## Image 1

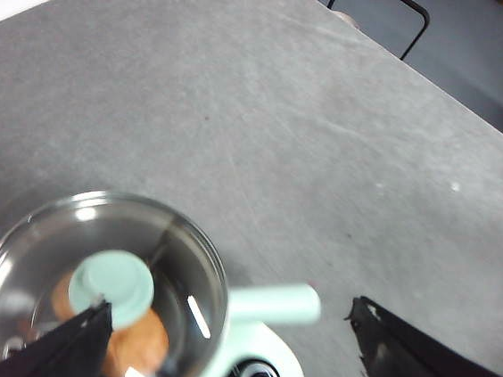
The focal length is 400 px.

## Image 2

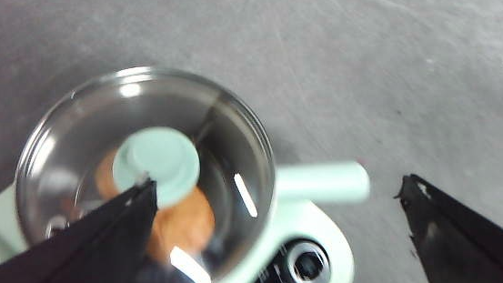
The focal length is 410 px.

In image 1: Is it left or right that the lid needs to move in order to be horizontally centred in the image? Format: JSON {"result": "right"}
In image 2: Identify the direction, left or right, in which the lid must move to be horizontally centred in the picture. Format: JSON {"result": "right"}
